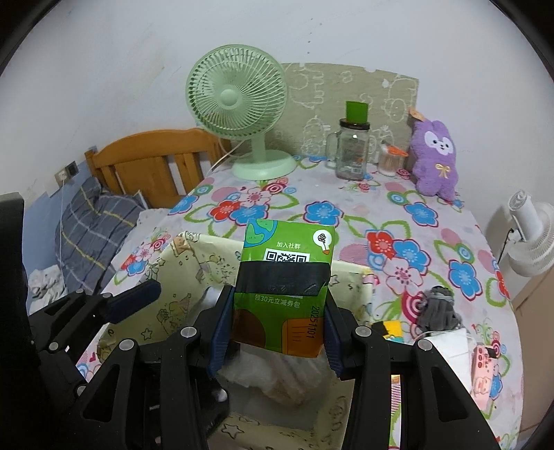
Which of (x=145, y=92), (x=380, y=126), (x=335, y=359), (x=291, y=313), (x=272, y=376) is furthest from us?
(x=145, y=92)

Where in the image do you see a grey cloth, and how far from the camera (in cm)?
[438,308], 19.0 cm

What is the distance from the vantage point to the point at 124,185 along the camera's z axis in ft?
2.929

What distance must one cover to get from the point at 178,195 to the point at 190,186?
0.114m

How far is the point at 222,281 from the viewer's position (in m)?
0.241

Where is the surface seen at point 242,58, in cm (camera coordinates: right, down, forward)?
(-6.0, -32.9, 28.7)

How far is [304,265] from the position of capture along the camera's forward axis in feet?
0.351

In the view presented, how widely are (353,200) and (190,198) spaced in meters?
0.366

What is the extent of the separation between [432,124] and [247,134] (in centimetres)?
49.4

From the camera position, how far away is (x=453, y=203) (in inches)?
15.69

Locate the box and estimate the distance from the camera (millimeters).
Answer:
(180, 273), 215 millimeters

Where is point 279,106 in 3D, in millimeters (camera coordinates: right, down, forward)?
(10, -259, 367)

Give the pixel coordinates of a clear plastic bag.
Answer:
(277, 374)

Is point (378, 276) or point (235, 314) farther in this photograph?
point (378, 276)

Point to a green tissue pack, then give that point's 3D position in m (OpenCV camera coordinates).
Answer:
(285,287), at (0.005, 0.025, 0.103)

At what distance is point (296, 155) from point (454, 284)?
0.535m

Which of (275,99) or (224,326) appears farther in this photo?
(275,99)

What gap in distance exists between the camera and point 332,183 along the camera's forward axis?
0.476m

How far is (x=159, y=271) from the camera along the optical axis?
0.188m

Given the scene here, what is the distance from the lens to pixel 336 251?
316 mm

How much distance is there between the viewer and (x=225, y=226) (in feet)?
1.249
